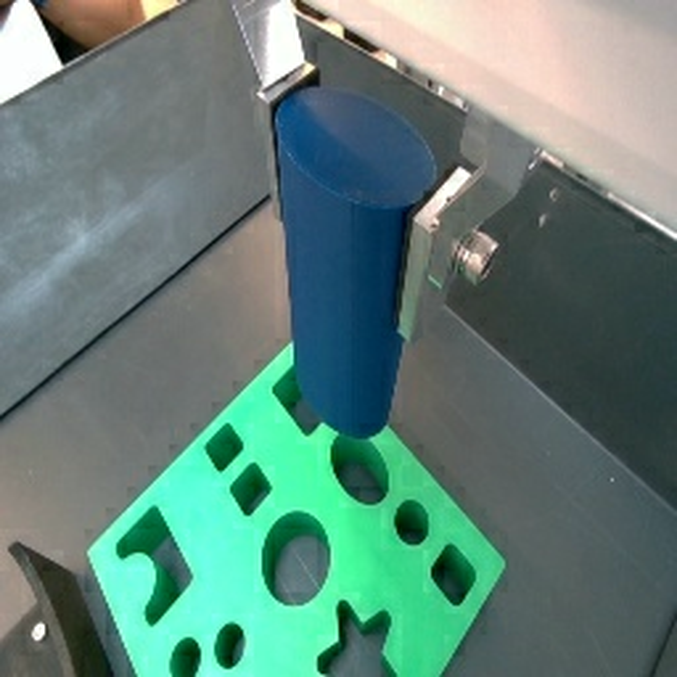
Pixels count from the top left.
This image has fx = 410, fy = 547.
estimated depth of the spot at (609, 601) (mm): 329
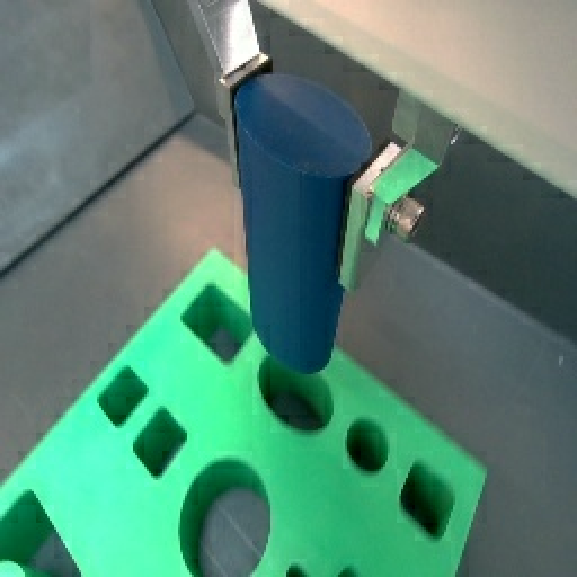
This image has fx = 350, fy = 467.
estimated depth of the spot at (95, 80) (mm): 416
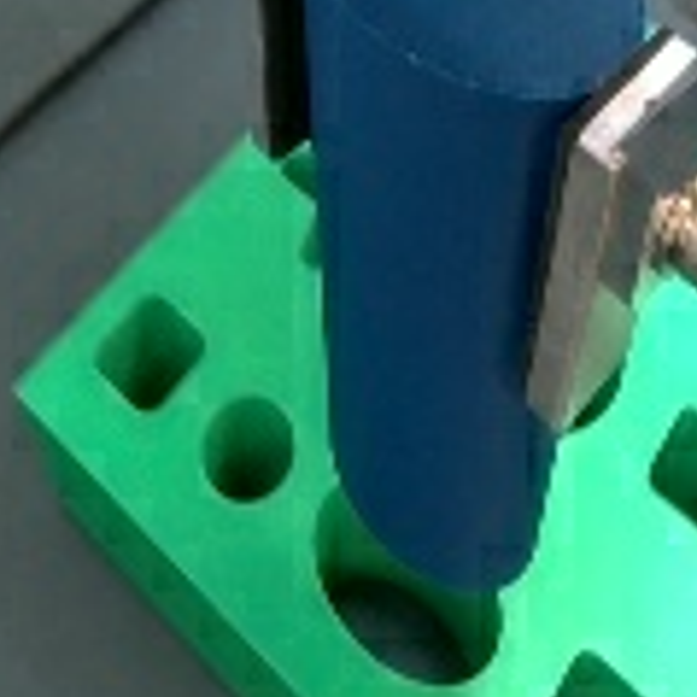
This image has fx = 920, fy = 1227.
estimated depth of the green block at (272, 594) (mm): 241
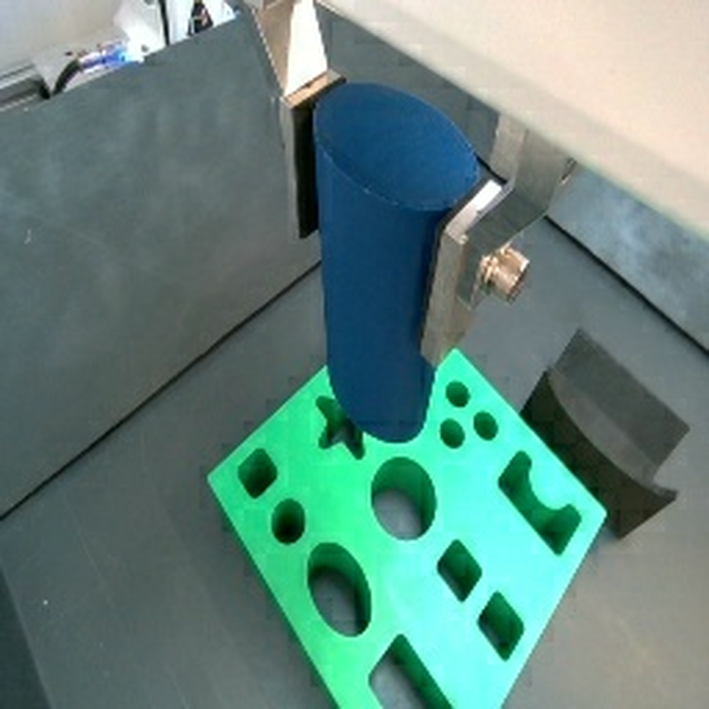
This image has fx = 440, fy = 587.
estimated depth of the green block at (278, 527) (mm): 349
